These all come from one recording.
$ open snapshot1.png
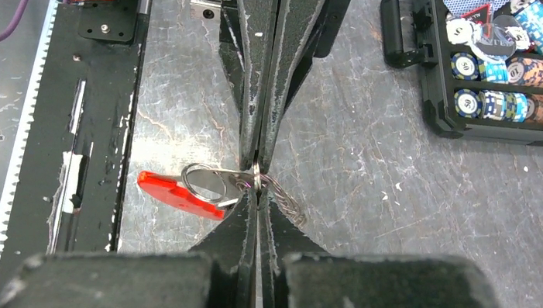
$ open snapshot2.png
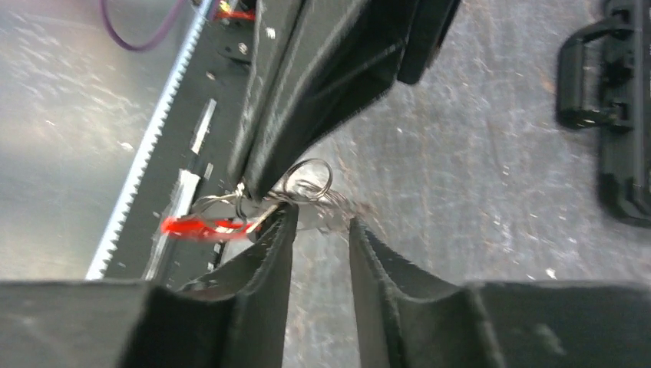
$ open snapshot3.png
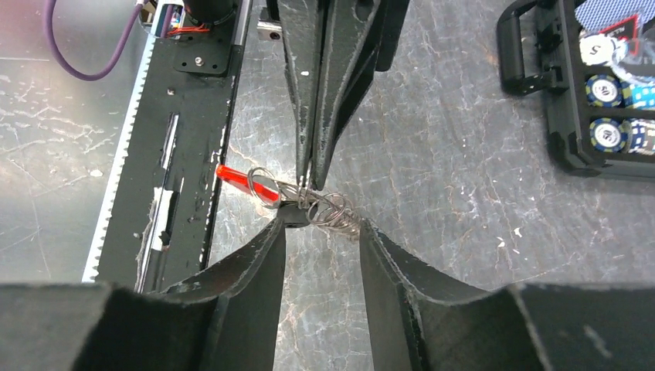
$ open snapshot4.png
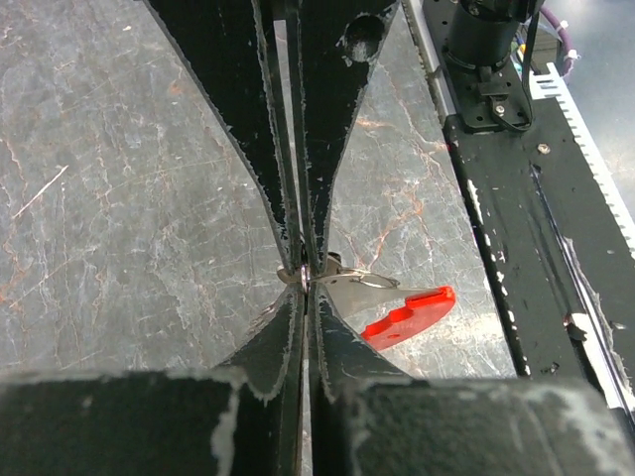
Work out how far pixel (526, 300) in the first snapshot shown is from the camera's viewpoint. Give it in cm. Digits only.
43.9
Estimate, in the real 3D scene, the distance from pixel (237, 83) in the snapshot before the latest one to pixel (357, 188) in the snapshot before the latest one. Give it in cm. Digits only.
20.8
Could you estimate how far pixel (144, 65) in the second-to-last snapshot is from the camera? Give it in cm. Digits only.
43.5
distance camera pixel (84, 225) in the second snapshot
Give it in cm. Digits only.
37.0
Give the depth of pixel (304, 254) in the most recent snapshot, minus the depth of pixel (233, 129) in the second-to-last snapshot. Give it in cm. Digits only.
-28.4
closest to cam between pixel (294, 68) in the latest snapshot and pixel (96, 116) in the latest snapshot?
pixel (294, 68) in the latest snapshot
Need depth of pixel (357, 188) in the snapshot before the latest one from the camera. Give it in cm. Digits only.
39.6
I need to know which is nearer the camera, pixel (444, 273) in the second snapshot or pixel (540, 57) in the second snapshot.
pixel (444, 273) in the second snapshot
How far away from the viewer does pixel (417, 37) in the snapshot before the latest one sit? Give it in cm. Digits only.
45.2
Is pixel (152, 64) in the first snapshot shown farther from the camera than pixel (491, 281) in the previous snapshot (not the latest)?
Yes.
